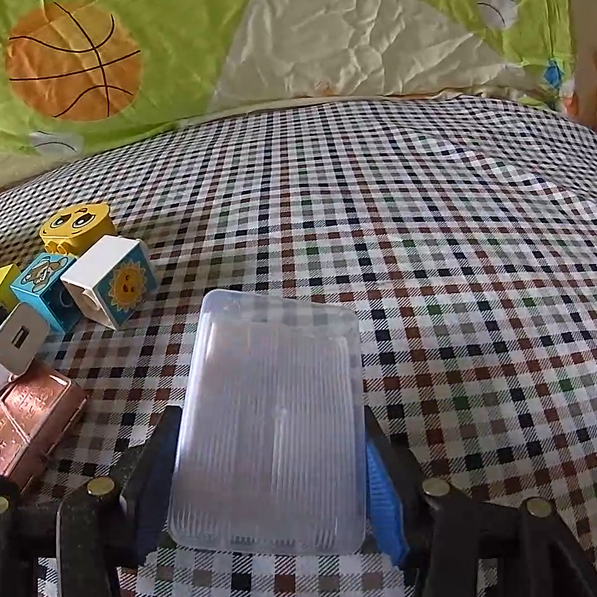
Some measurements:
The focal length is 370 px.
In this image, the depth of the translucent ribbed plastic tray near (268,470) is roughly 92 mm.
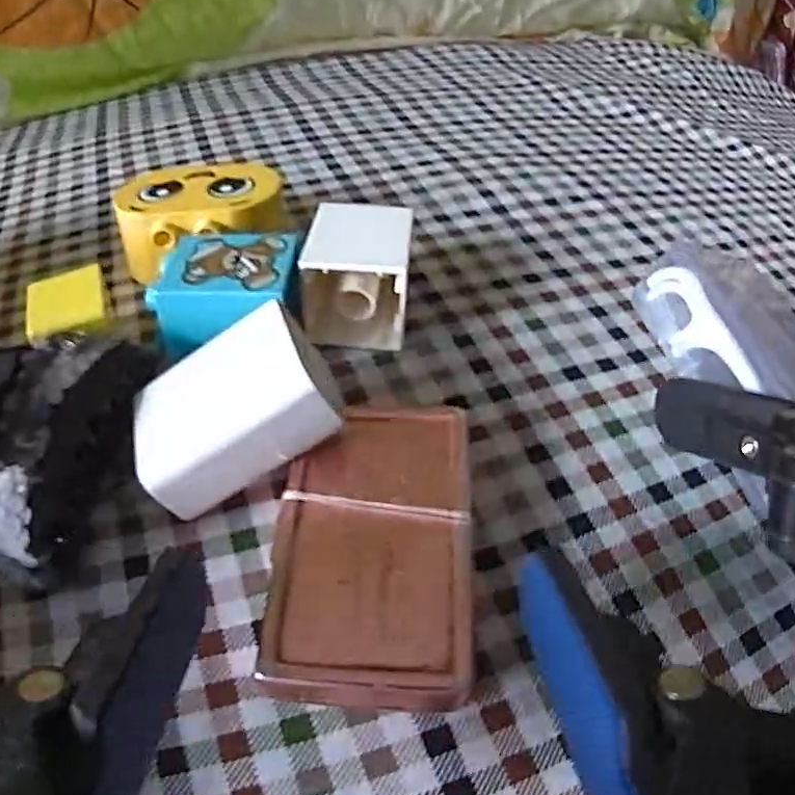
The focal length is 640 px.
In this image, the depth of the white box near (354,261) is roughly 181 mm.
